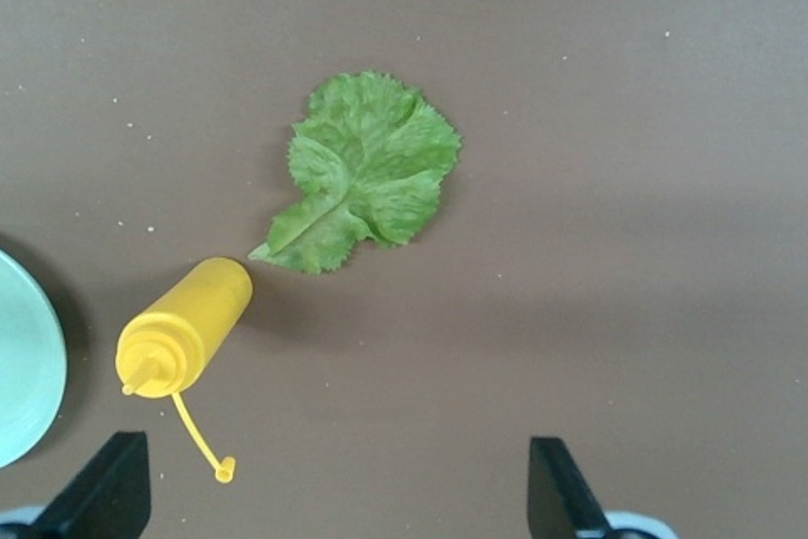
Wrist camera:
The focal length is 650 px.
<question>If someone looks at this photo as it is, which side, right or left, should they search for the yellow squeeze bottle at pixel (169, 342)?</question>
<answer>Left</answer>
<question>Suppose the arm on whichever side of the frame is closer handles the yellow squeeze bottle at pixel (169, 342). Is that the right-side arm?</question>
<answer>No</answer>
